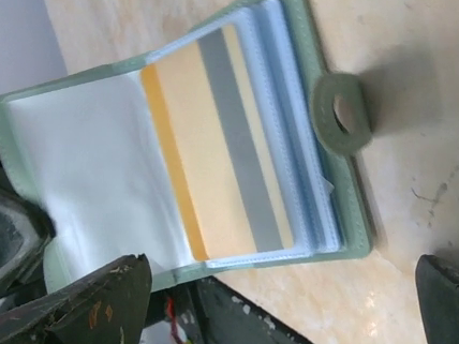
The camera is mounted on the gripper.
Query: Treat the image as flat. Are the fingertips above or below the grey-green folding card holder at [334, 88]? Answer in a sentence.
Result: In the image, the fingertips are below the grey-green folding card holder at [334, 88].
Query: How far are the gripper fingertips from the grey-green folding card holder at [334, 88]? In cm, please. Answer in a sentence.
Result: It measures 5.8 centimetres.
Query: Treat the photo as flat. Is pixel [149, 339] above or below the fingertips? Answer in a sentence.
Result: Pixel [149, 339] appears below the fingertips in the photo.
